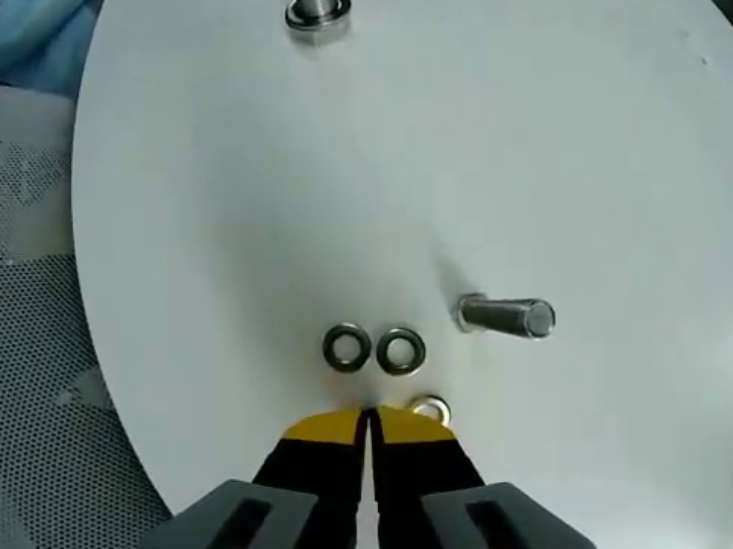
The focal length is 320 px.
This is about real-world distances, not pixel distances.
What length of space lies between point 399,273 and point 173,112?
0.151 metres

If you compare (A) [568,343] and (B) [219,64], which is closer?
(A) [568,343]

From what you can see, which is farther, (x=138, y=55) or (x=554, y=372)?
(x=138, y=55)

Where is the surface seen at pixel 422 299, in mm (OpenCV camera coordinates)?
(22, 10, 122)

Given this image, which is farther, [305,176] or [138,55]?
[138,55]

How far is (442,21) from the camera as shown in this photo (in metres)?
0.136

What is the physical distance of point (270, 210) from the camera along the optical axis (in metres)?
0.129

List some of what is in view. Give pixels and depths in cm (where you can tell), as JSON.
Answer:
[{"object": "white table", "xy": [534, 119], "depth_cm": 12.7}, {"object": "blue sleeve", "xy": [34, 20]}]

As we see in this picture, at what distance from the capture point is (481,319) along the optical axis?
95 mm

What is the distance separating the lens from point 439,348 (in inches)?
4.71

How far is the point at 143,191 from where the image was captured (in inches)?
5.32

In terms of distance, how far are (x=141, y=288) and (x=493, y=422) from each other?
171 millimetres

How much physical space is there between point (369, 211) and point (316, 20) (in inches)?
4.19

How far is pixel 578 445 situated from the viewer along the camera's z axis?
111 mm

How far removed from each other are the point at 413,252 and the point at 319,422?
7.2cm

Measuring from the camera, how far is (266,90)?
13.6 centimetres

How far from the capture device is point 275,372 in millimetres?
122

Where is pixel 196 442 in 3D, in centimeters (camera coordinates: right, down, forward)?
(-7.9, 7.9, 12.0)
